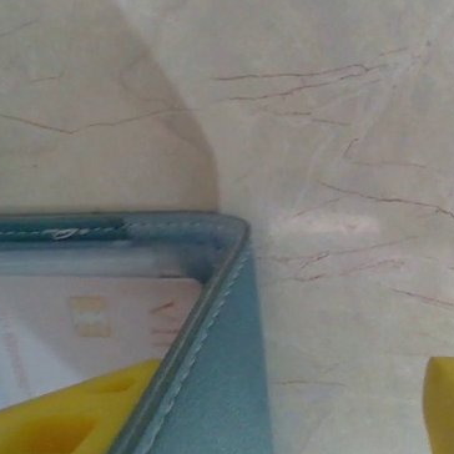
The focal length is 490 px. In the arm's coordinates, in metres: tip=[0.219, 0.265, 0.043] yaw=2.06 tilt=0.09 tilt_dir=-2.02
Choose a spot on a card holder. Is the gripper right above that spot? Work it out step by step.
Card holder: pixel (195, 437)
Spot straight below the gripper: (307, 289)
Offset right in the image: about -0.018 m
Offset up in the image: about -0.003 m
Image right, in the arm's axes = (cos(yaw), sin(yaw)) = (cos(2.06), sin(2.06)) = (-0.470, 0.883)
Image up, in the arm's axes = (-sin(yaw), cos(yaw)) = (-0.883, -0.470)
Move = offset right * image right + offset up * image up = -0.018 * (-0.470, 0.883) + (-0.003) * (-0.883, -0.470) = (0.011, -0.014) m
Goal = tip + move = (0.219, 0.265) + (0.011, -0.014) = (0.230, 0.251) m
Length of the move = sqrt(0.011^2 + (-0.014)^2) = 0.018 m
Lined up (within 0.02 m)? 0.018 < 0.02, so yes
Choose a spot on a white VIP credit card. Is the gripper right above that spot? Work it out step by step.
White VIP credit card: pixel (40, 334)
Spot straight below the gripper: (307, 289)
Offset right in the image: about -0.071 m
Offset up in the image: about -0.014 m
Image right, in the arm's axes = (cos(yaw), sin(yaw)) = (cos(2.06), sin(2.06)) = (-0.470, 0.883)
Image up, in the arm's axes = (-sin(yaw), cos(yaw)) = (-0.883, -0.470)
Move = offset right * image right + offset up * image up = -0.071 * (-0.470, 0.883) + (-0.014) * (-0.883, -0.470) = (0.046, -0.056) m
Goal = tip + move = (0.219, 0.265) + (0.046, -0.056) = (0.265, 0.209) m
Length of the move = sqrt(0.046^2 + (-0.056)^2) = 0.072 m
Lined up (within 0.02 m)? 0.072 >= 0.02, so no
